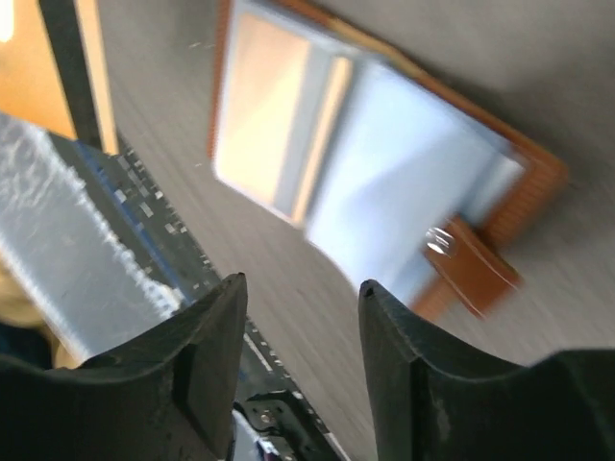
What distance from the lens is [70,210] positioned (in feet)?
1.36

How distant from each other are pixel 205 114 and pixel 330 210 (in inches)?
3.86

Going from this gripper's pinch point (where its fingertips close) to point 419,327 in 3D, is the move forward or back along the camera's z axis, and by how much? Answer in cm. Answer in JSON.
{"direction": "back", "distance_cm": 5.3}

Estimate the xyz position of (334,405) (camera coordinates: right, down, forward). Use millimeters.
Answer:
(20, 126, 297)

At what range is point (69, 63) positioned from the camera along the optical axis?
0.14m

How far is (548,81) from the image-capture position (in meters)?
0.13

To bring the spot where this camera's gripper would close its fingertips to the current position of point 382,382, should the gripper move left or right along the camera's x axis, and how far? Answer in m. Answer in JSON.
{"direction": "right", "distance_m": 0.021}

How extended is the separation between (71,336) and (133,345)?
69.2cm

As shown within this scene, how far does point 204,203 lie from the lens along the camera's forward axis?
0.28 metres

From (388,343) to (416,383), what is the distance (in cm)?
2.3

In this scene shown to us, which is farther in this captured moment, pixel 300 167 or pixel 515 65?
pixel 300 167

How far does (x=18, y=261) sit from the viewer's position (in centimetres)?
64.0

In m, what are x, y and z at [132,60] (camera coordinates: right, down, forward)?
(-0.106, -0.103, 0.252)

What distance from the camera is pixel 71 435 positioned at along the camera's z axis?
4.6 centimetres

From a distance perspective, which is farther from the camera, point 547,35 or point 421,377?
point 547,35

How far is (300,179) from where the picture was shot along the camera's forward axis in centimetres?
19.7

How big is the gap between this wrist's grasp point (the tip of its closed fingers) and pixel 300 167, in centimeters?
6.6

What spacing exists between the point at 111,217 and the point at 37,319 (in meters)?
0.73

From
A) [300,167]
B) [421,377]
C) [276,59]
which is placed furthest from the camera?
[300,167]

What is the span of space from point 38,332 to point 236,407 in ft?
2.71

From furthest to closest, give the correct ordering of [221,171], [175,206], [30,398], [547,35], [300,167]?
[175,206]
[221,171]
[300,167]
[547,35]
[30,398]

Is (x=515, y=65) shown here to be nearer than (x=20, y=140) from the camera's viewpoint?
Yes

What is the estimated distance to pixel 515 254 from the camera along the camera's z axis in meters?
0.16

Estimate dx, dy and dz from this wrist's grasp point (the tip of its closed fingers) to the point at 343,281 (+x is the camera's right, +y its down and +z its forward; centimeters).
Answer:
(2.2, 0.9, 8.3)

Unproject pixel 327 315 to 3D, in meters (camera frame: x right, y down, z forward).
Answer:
(0.012, 0.052, 0.253)

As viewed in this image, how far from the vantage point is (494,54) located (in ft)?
0.45
